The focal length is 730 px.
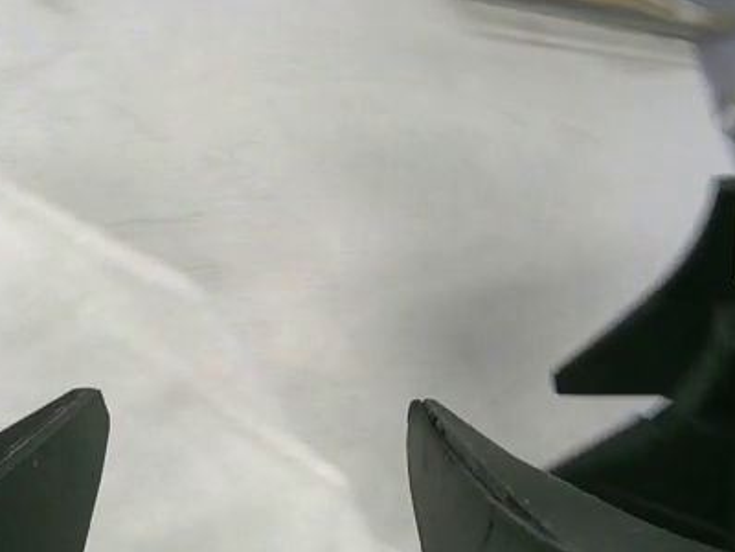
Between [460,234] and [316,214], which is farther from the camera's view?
[460,234]

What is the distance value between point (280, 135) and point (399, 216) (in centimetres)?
9.3

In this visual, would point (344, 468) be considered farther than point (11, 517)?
Yes

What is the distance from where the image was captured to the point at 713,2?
0.70 m

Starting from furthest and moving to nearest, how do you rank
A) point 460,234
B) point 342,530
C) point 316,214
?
point 460,234 > point 316,214 > point 342,530

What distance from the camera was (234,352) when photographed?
14.72 inches

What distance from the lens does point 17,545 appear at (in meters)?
0.10

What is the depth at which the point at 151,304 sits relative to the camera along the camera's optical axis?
1.167ft

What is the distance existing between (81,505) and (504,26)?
541mm

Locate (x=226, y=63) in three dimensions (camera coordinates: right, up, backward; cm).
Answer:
(-8.3, 12.5, -42.8)

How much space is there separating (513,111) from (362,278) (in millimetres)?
209

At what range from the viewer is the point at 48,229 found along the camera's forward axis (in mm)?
336

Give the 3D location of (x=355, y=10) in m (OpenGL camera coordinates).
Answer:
(-0.009, 0.178, -0.502)

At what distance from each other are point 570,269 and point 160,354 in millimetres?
324

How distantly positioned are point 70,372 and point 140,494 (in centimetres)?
6.6

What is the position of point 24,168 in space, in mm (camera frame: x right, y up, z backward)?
(-167, 53, -338)

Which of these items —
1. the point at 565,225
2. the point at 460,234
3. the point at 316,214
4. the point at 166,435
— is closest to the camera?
the point at 166,435

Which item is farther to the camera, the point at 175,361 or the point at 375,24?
the point at 375,24

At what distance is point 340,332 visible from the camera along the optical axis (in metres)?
0.42

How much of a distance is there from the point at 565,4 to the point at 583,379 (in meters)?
0.39

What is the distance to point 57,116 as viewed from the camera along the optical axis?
0.36 m

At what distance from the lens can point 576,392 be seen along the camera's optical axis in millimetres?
370

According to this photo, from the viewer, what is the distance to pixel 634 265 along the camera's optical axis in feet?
1.96
